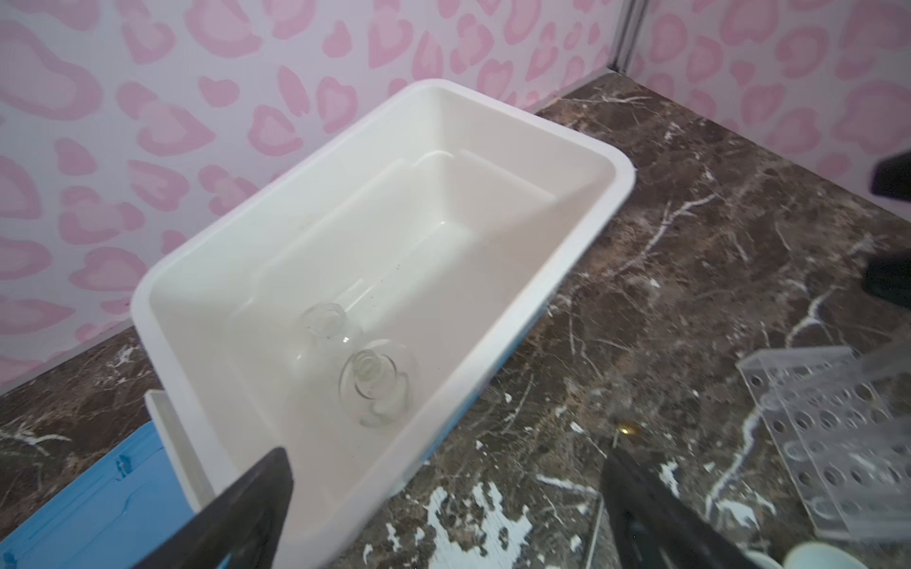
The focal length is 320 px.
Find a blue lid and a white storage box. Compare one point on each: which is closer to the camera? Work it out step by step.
Blue lid: pixel (121, 508), depth ≈ 31.5 cm
White storage box: pixel (432, 224), depth ≈ 43.9 cm
Compare the depths: 31.5 < 43.9
Closer to the camera: blue lid
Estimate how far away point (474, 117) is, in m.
0.31
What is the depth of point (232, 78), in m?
0.36
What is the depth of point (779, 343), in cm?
32.6
